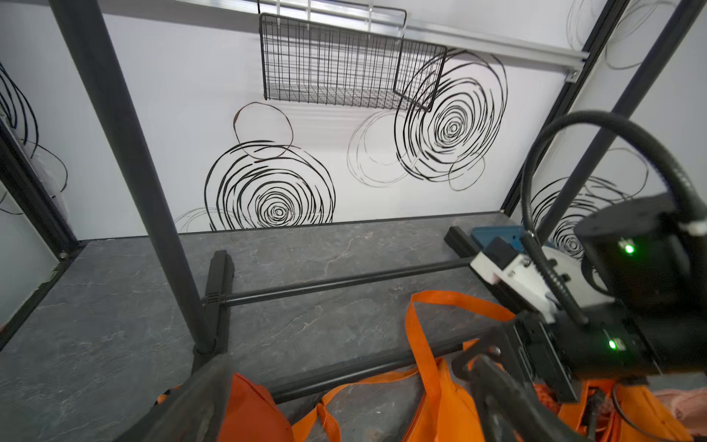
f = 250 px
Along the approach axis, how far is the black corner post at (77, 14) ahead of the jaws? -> Roughly 119 millimetres.
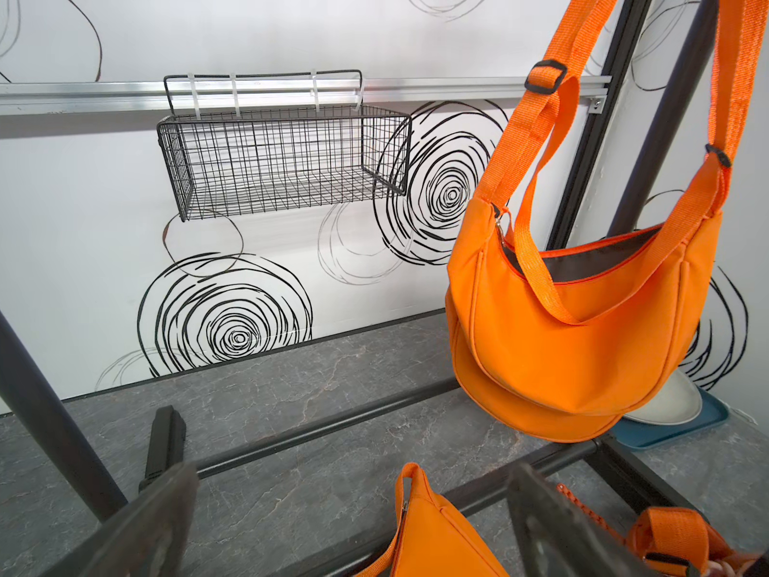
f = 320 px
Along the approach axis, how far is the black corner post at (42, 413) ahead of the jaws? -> Roughly 97 millimetres.
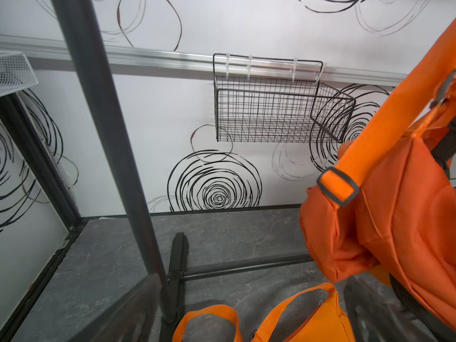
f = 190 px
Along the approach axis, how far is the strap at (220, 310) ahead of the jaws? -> Roughly 171 millimetres.
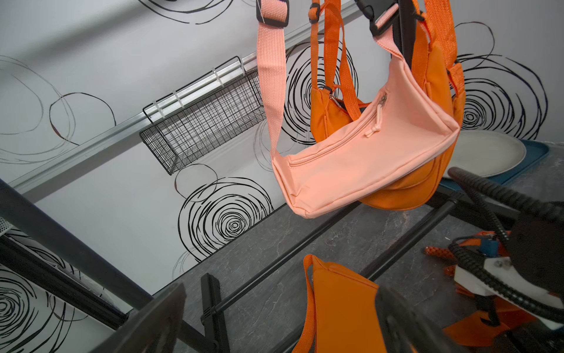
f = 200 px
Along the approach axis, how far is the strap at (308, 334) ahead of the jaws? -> Roughly 116 millimetres.
